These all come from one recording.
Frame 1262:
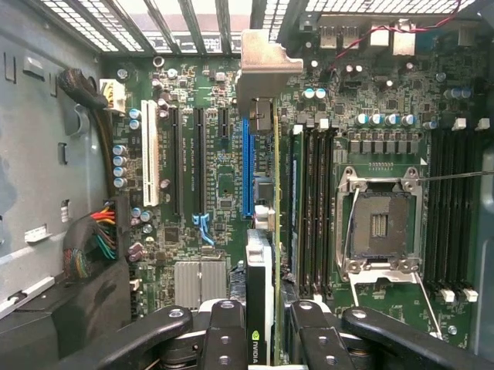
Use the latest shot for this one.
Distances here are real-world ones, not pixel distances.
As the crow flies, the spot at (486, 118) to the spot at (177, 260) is 28.4cm.
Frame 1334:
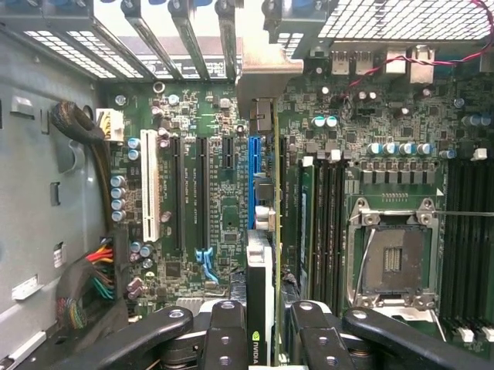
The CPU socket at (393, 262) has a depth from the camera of 25.3cm.
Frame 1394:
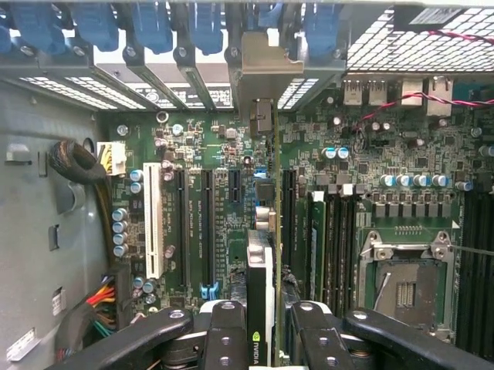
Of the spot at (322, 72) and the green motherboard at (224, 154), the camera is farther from the green motherboard at (224, 154).
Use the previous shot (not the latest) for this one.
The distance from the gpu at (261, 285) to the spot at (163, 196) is 14.5cm.
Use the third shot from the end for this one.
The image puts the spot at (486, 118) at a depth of 24.6cm.
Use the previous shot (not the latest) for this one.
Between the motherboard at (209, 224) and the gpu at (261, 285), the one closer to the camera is the gpu.
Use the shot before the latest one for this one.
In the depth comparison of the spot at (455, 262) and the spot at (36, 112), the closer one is the spot at (36, 112).
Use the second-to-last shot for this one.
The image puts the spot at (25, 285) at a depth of 16.0cm.
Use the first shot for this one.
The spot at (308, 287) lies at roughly 26.7cm from the camera.
